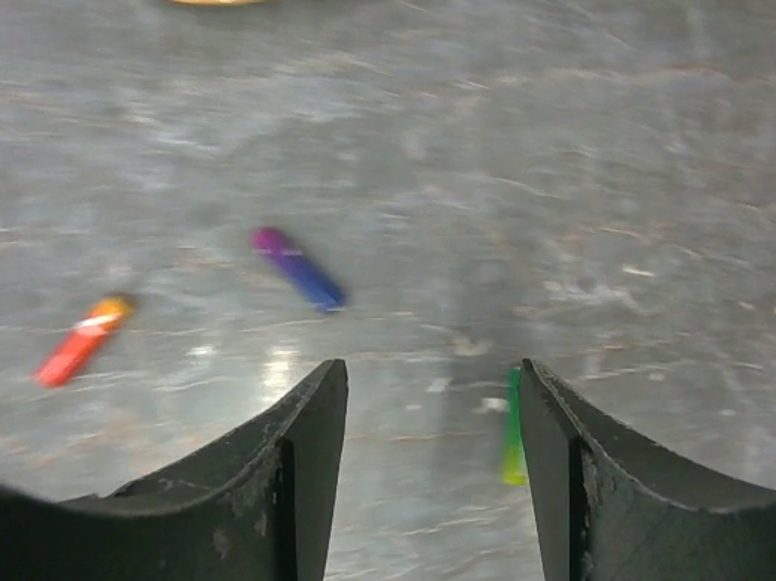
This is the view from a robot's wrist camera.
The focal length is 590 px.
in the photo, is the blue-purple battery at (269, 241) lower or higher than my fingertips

The blue-purple battery at (269, 241) is higher in the photo.

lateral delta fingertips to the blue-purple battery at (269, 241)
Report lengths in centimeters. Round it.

Approximately 6 centimeters to the left.

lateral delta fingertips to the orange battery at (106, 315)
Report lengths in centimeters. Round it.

Approximately 13 centimeters to the left.

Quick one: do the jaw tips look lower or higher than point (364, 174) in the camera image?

In the camera image, the jaw tips appear lower than point (364, 174).

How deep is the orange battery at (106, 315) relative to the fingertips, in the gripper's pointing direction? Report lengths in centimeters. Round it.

That'd be 6 centimeters.

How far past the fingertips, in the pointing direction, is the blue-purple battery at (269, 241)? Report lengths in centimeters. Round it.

Close to 8 centimeters.

